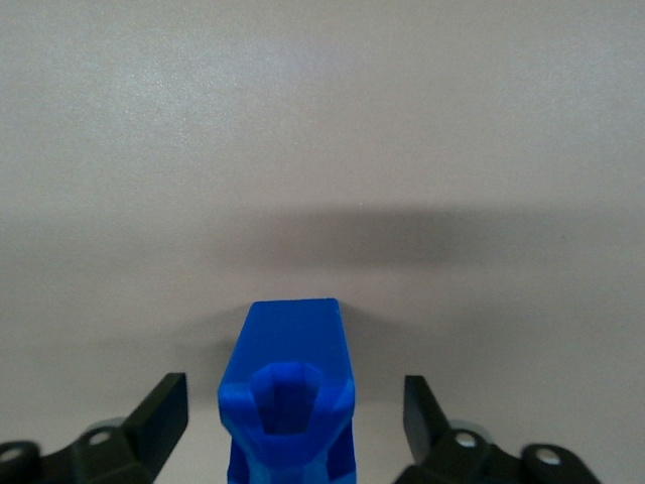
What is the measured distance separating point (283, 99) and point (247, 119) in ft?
0.07

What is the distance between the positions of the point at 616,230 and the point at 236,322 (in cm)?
20.9

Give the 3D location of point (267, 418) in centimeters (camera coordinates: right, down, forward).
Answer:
(-2.0, 5.9, 12.9)

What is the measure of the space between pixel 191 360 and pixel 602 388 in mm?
236

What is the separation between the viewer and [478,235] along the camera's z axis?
20.4cm

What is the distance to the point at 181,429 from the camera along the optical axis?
0.445ft

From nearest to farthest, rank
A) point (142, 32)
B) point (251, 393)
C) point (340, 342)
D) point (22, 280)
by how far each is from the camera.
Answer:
point (251, 393) → point (340, 342) → point (142, 32) → point (22, 280)

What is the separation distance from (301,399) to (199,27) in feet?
0.55

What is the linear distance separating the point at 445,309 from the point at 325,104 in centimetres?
12.5

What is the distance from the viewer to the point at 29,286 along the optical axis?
0.654 feet

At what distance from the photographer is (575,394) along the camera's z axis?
0.23m

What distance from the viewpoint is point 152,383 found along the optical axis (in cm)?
21.3

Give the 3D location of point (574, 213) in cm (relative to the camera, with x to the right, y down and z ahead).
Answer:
(13.1, -1.5, 20.3)

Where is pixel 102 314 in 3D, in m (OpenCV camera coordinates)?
(-0.119, 0.038, 0.204)

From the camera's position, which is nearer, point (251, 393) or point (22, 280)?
point (251, 393)

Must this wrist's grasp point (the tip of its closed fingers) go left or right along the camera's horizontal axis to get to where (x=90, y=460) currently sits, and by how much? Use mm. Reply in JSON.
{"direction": "left", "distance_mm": 46}

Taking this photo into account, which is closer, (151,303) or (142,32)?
(142,32)

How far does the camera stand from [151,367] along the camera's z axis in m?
0.21

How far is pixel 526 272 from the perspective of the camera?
0.21m

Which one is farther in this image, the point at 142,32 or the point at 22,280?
the point at 22,280

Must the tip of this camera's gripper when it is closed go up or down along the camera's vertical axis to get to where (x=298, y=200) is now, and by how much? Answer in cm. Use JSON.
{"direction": "up", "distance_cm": 7.5}

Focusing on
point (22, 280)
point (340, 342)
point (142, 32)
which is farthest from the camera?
point (22, 280)

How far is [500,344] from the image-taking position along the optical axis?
21.7 centimetres

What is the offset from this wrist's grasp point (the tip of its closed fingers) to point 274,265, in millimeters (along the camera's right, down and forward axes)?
(-18, -41, 48)

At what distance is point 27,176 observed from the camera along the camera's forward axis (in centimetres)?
18.9

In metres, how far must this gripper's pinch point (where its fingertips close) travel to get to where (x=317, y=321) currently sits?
0.03

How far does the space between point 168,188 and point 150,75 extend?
2.10 inches
